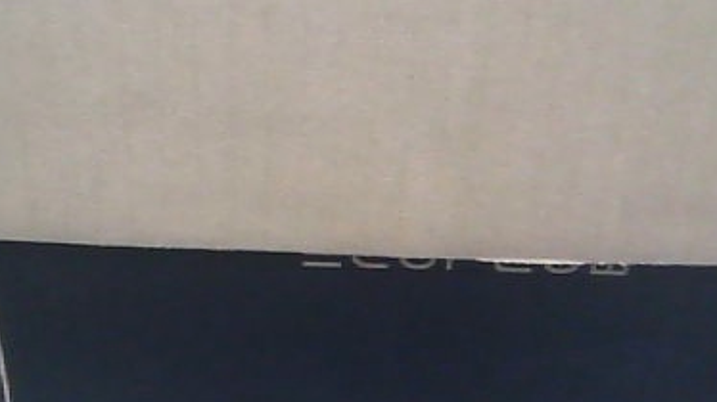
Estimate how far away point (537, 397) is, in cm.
26.2
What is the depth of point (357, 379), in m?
0.26
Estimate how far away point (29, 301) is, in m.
0.25
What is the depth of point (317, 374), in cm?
25.9
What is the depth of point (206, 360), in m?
0.26
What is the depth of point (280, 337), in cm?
25.3
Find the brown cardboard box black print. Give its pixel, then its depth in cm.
(188, 253), 24.0 cm
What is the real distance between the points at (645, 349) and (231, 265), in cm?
11.4
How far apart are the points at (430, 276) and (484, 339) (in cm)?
2.5
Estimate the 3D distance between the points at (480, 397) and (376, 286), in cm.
4.6
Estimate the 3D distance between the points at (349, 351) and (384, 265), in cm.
2.8
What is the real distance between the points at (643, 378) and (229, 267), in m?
0.12
